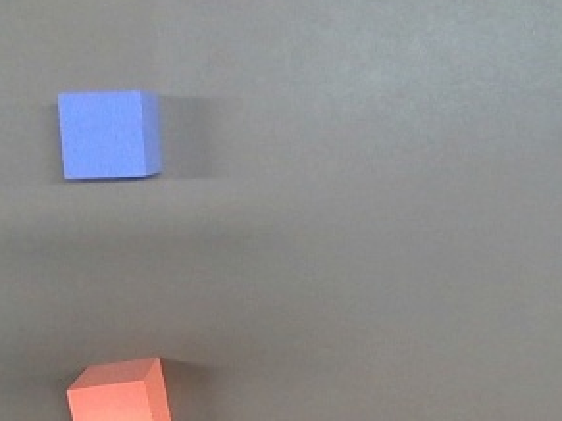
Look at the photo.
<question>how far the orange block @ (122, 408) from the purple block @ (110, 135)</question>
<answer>About 0.206 m, straight-line.</answer>
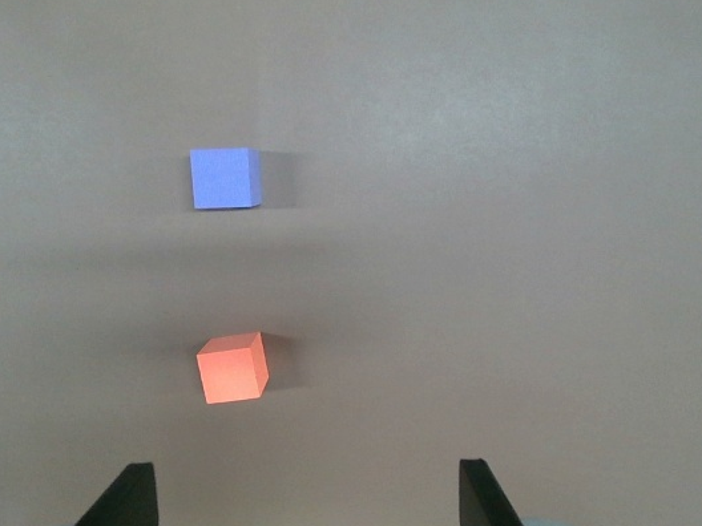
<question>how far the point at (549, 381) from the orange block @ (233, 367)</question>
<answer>About 0.378 m, straight-line.</answer>
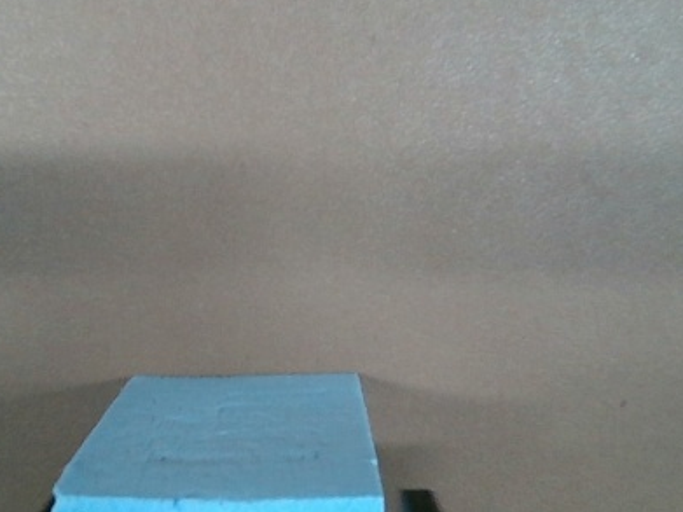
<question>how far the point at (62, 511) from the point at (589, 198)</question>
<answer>About 0.134 m, straight-line.</answer>
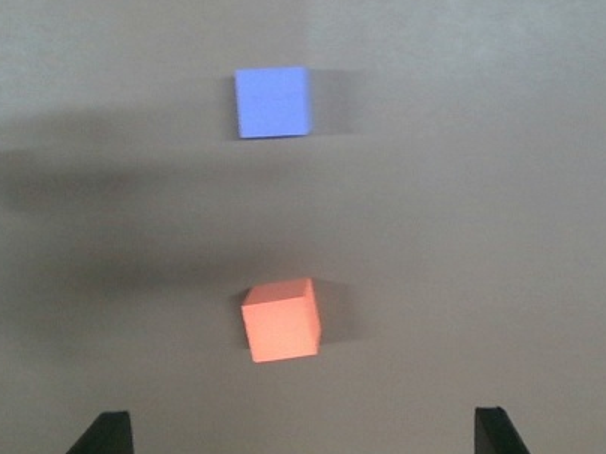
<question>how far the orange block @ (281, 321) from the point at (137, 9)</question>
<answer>About 0.330 m, straight-line.</answer>
